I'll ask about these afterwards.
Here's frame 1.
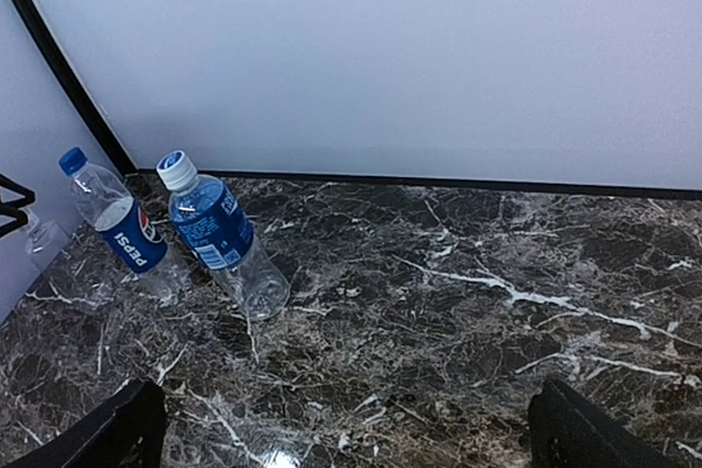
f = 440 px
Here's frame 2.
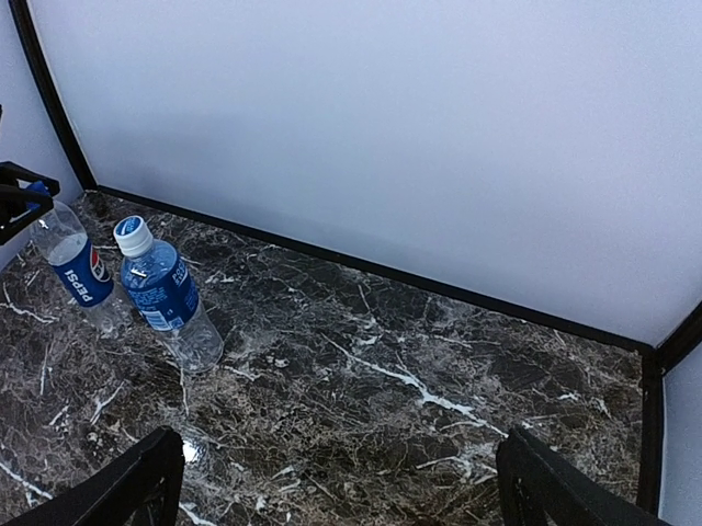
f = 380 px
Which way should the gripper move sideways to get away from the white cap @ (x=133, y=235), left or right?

Right.

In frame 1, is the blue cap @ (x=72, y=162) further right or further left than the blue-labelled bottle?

Left.

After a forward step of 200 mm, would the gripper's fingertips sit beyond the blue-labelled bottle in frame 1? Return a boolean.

False

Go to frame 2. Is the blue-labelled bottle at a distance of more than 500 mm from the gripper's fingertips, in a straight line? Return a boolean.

False

